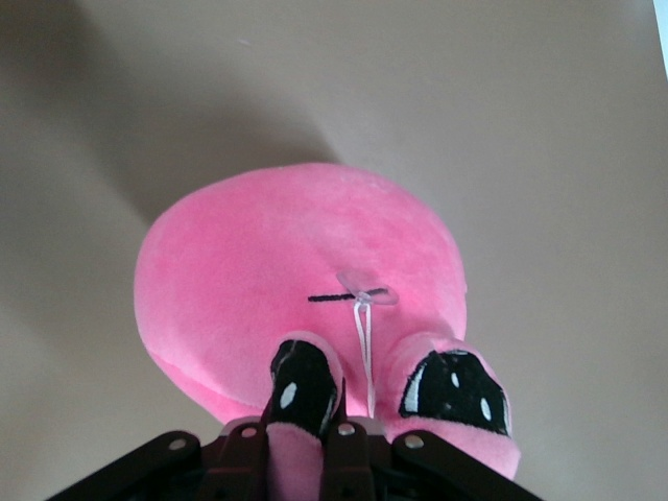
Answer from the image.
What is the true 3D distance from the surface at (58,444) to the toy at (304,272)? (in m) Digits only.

0.446

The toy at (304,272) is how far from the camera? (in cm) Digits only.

20.0

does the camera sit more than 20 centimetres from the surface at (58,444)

Yep

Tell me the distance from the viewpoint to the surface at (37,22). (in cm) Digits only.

33.8

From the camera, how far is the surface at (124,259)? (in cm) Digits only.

40.6

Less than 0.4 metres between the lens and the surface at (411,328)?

Yep

